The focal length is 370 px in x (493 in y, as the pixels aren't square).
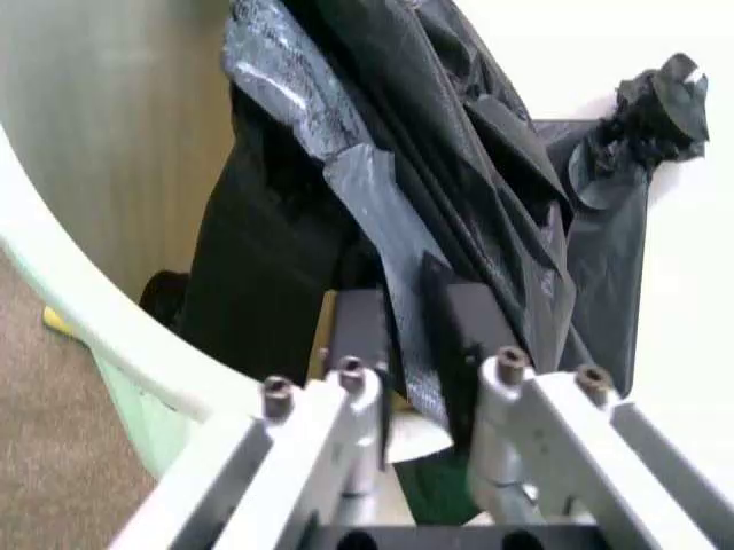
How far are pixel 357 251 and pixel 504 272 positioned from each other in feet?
0.182

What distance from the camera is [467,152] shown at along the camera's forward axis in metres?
0.136

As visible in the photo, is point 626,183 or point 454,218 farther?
point 626,183

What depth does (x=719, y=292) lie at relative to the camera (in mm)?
331

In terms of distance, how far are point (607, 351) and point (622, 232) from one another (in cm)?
8.7

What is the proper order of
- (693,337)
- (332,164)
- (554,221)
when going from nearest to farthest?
(332,164), (554,221), (693,337)

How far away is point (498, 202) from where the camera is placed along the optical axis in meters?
0.137

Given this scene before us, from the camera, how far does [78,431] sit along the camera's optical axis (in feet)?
1.381

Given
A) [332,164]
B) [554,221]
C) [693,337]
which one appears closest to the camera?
[332,164]

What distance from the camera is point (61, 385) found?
42.9cm

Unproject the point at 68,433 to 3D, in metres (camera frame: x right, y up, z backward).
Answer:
(-0.329, -0.131, -0.413)

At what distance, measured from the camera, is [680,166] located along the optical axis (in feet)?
1.153

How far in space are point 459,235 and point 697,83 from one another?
0.334 m

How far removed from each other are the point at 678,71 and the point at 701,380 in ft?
0.684

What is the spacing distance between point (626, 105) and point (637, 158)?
3.8cm

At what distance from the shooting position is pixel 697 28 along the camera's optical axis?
0.350 meters

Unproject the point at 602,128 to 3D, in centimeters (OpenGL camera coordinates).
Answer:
(23.7, 11.0, -36.3)

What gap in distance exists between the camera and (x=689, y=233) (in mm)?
344

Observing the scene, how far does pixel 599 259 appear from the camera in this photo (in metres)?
0.361

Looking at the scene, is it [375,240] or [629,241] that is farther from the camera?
[629,241]

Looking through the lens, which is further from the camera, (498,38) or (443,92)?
(498,38)

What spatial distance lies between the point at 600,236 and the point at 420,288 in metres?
0.315

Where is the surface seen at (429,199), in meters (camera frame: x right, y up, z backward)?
(0.025, 0.022, -0.140)
